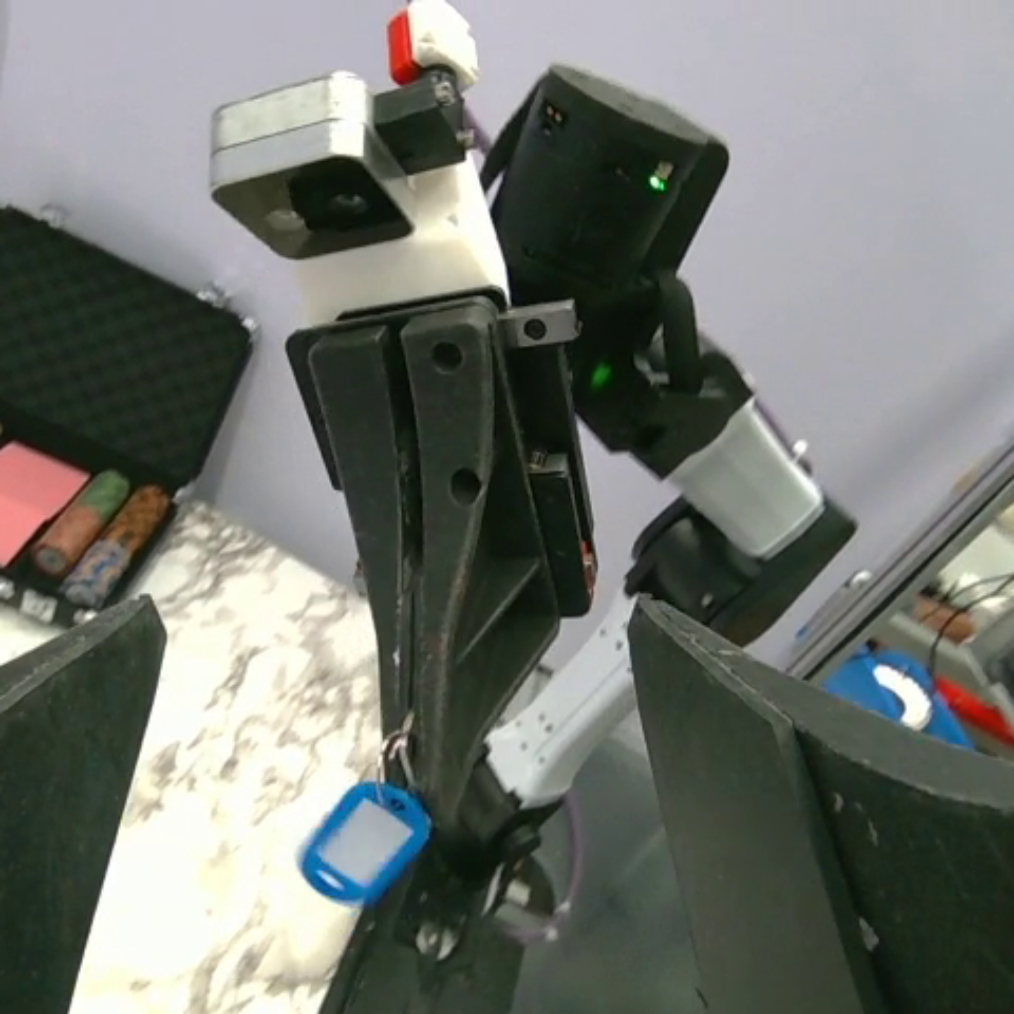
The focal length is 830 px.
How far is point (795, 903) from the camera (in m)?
0.084
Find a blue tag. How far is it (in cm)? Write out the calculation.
Pixel: (368, 839)
Endpoints: (330, 815), (400, 873)
Size in pixels = √((400 − 330)² + (873 − 815)²) = 91 px
Real size ≈ 2.2 cm
Distance from the camera = focal length × real size ÷ size in pixels = 830 × 2.2 ÷ 91 = 20.1 cm
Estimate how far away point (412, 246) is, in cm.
22.2
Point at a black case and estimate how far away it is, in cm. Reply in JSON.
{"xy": [106, 368], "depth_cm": 89.3}
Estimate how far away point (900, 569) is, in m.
0.798
